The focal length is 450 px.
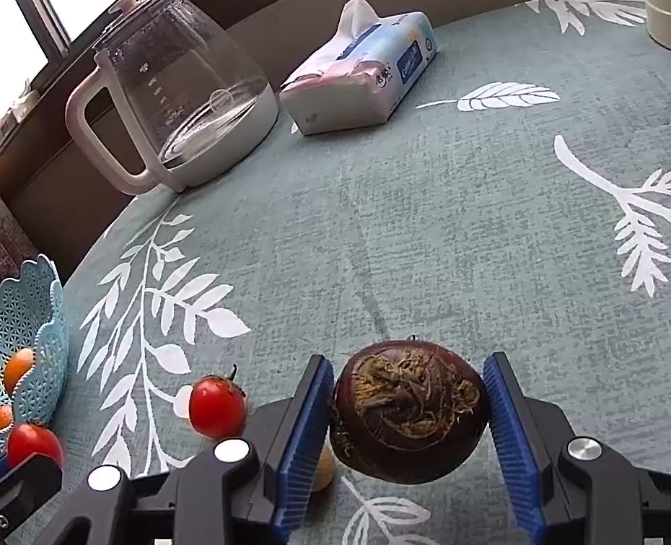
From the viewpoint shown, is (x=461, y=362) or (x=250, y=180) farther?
(x=250, y=180)

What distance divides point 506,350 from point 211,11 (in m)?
0.602

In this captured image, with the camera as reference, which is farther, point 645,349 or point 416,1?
point 416,1

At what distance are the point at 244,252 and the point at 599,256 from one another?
0.685 ft

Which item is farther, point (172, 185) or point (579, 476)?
point (172, 185)

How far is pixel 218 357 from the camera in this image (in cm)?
23.0

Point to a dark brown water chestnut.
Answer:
(409, 411)

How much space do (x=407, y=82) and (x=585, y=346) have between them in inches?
10.74

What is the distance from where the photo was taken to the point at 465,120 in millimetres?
263

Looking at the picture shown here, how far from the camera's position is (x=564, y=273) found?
0.157 metres

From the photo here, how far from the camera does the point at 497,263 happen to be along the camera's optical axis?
17.8cm

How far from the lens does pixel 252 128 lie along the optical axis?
0.427 m

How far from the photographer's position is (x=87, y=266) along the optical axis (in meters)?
0.429

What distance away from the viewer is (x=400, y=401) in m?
0.102

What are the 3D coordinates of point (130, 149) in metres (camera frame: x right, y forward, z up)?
(-0.373, 0.716, 0.211)

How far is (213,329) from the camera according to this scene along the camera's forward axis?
0.816ft

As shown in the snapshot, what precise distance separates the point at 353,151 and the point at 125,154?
0.598m

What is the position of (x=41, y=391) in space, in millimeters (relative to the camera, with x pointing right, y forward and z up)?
(-204, 247, -81)
